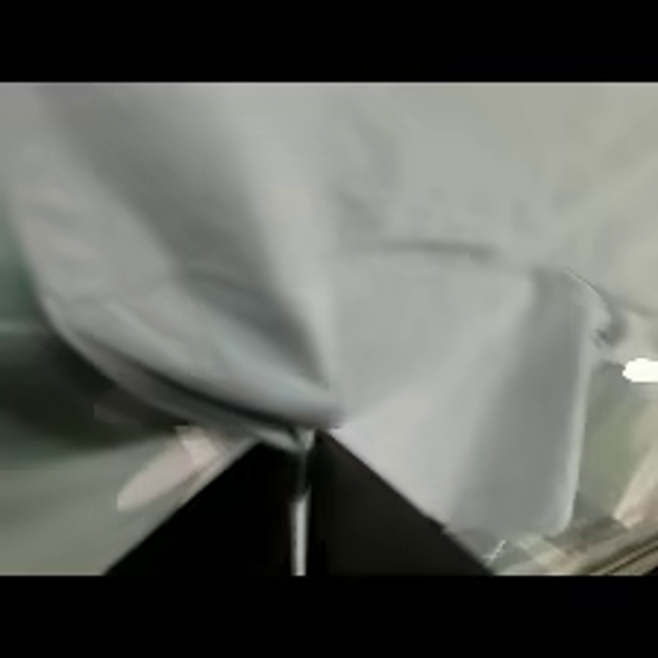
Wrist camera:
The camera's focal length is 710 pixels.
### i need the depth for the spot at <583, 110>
6.8 inches.

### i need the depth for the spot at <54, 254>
4.5 inches.

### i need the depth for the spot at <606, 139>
7.4 inches.

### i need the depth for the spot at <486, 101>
6.0 inches.

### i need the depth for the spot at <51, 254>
4.5 inches.

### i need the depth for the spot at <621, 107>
7.2 inches.

